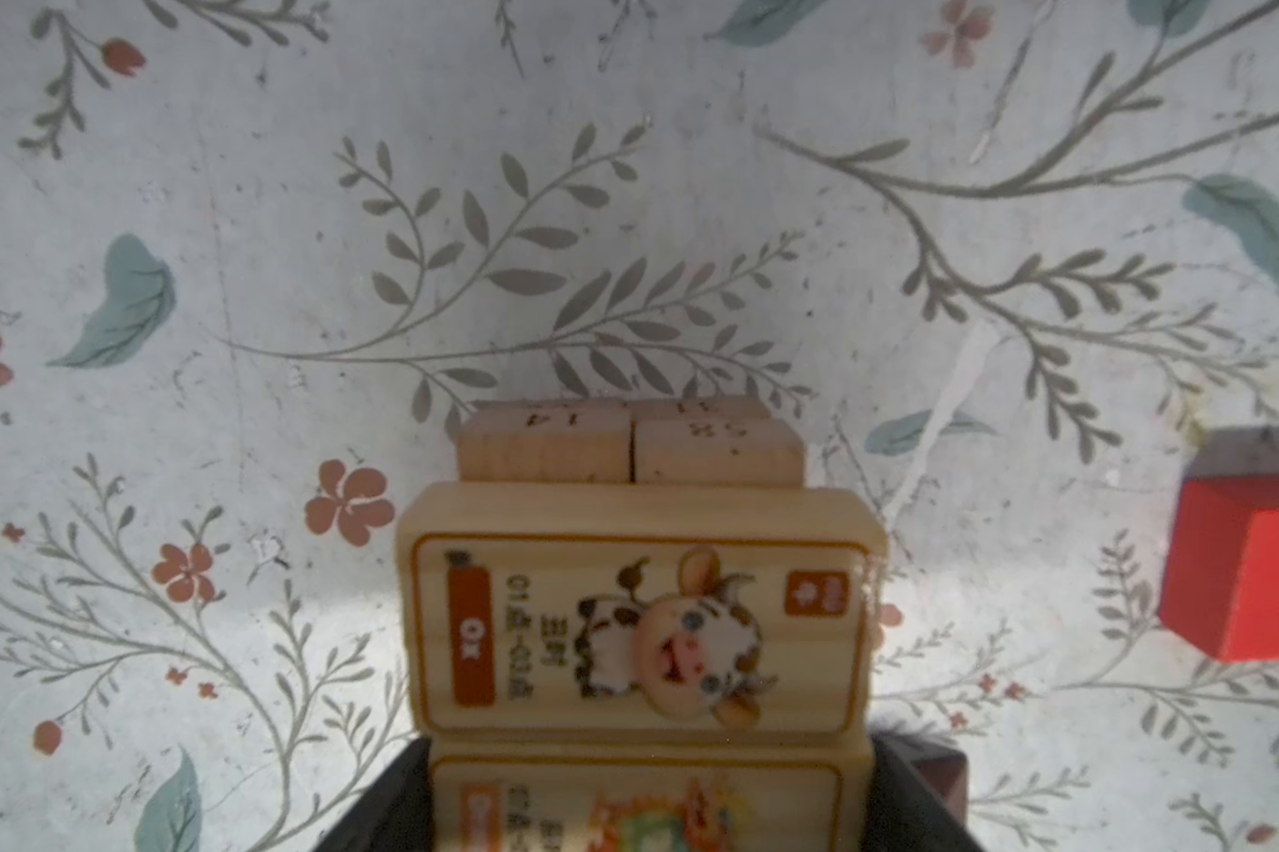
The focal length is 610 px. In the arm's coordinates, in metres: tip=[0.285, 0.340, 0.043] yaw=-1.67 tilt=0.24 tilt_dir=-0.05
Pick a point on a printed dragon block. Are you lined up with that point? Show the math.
Printed dragon block: at (641, 834)
Spot straight below the gripper: (645, 772)
Offset right in the picture ≈ 0.000 m
Offset up in the picture ≈ 0.000 m
Picture right, in the arm's axes = (cos(yaw), sin(yaw)) = (cos(-1.67), sin(-1.67)) = (-0.099, -0.995)
Picture up, in the arm's axes = (-sin(yaw), cos(yaw)) = (0.995, -0.099)
Move = offset right × picture right + offset up × picture up = 0.000 × (-0.099, -0.995) + 0.000 × (0.995, -0.099) = (0.000, 0.000) m
New position = tip + move = (0.285, 0.340) + (0.000, 0.000) = (0.285, 0.340) m
Length of the move = √(0.000² + 0.000²) = 0.000 m
Lined up (within 0.02 m)? 0.000 < 0.02, so yes
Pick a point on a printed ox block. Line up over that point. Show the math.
Printed ox block: at (632, 627)
Spot straight below the gripper: (645, 772)
Offset right in the picture ≈ -0.001 m
Offset up in the picture ≈ 0.030 m
Picture right, in the arm's axes = (cos(yaw), sin(yaw)) = (cos(-1.67), sin(-1.67)) = (-0.099, -0.995)
Picture up, in the arm's axes = (-sin(yaw), cos(yaw)) = (0.995, -0.099)
Move = offset right × picture right + offset up × picture up = -0.001 × (-0.099, -0.995) + 0.030 × (0.995, -0.099) = (0.030, -0.002) m
New position = tip + move = (0.285, 0.340) + (0.030, -0.002) = (0.315, 0.338) m
Length of the move = √(0.030² + (-0.002)²) = 0.030 m
Lined up before moving (within 0.02 m)? 0.030 ≥ 0.02, so no
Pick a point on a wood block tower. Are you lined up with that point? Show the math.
Wood block tower: at (627, 447)
Spot straight below the gripper: (645, 772)
Offset right in the picture ≈ -0.003 m
Offset up in the picture ≈ 0.048 m
Picture right, in the arm's axes = (cos(yaw), sin(yaw)) = (cos(-1.67), sin(-1.67)) = (-0.099, -0.995)
Picture up, in the arm's axes = (-sin(yaw), cos(yaw)) = (0.995, -0.099)
Move = offset right × picture right + offset up × picture up = -0.003 × (-0.099, -0.995) + 0.048 × (0.995, -0.099) = (0.048, -0.002) m
New position = tip + move = (0.285, 0.340) + (0.048, -0.002) = (0.333, 0.338) m
Length of the move = √(0.048² + (-0.002)²) = 0.048 m
Lined up (within 0.02 m)? 0.048 ≥ 0.02, so no
